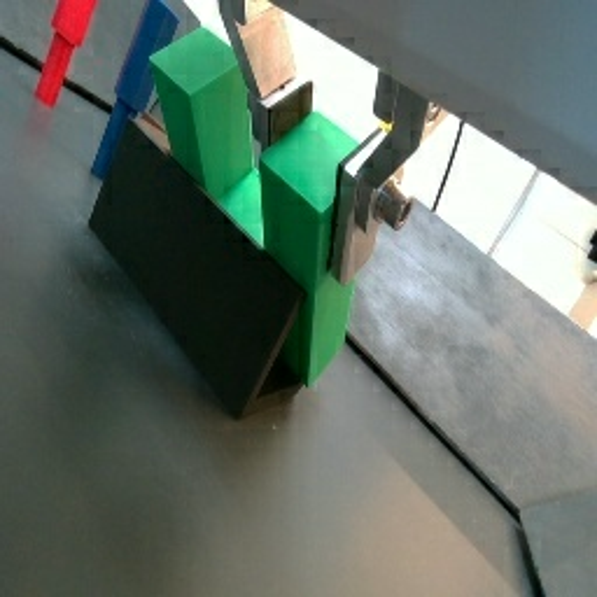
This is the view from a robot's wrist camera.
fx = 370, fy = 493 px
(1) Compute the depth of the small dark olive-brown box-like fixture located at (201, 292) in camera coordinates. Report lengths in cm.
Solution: 16.2 cm.
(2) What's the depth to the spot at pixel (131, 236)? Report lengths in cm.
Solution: 18.1 cm.
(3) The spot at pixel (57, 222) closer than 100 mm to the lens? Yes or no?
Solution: No.
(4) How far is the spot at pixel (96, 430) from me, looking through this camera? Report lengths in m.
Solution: 0.103 m.
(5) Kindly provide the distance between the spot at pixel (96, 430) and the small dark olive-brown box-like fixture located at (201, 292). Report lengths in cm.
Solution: 6.7 cm.
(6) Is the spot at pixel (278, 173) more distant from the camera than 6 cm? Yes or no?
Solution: Yes.
